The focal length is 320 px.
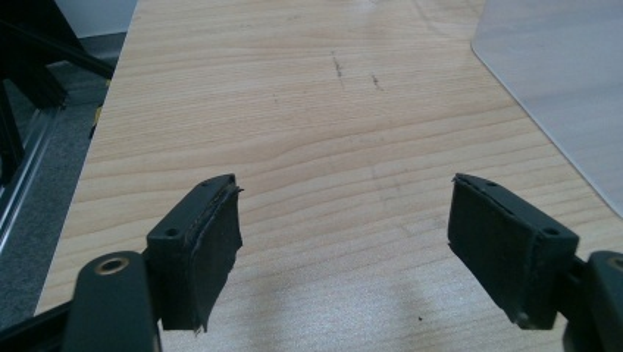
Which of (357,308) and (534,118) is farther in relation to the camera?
(534,118)

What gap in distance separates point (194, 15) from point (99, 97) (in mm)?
963

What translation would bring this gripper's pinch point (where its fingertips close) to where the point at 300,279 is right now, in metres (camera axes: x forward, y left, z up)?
(0.015, 0.014, -0.034)

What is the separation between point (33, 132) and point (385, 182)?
113.6 cm

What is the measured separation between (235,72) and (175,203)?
0.105 meters

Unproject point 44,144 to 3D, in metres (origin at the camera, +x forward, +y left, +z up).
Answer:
(0.903, 0.762, 0.091)

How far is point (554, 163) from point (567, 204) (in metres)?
0.024

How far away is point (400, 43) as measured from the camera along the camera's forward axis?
0.228 m

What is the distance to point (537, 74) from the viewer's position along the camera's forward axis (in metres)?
0.174

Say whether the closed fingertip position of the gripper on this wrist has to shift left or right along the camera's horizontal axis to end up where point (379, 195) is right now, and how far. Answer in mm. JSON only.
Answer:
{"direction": "right", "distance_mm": 23}

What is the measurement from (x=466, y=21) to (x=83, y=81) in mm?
1240

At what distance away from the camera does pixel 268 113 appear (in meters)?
0.189

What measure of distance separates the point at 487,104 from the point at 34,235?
36.89 inches

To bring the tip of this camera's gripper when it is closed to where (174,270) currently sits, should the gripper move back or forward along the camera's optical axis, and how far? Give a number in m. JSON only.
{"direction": "back", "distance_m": 0.046}

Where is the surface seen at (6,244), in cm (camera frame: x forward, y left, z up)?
(72.1, 69.3, -15.5)

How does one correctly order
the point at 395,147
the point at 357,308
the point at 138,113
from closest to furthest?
the point at 357,308 < the point at 395,147 < the point at 138,113

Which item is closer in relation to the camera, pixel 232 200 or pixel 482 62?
pixel 232 200

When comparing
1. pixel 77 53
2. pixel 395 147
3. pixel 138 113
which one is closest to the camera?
pixel 395 147

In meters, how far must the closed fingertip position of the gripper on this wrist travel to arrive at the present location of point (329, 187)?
0.041

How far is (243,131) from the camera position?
181 millimetres

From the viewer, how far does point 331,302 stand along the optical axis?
0.400ft

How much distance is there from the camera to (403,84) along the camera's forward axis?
0.200 meters

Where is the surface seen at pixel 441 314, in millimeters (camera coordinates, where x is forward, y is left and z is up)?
(118, -48, -51)

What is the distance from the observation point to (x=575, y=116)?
16.0 centimetres

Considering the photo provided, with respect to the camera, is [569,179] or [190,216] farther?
[569,179]

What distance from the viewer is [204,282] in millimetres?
75

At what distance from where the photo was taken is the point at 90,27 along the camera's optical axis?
106.5 cm
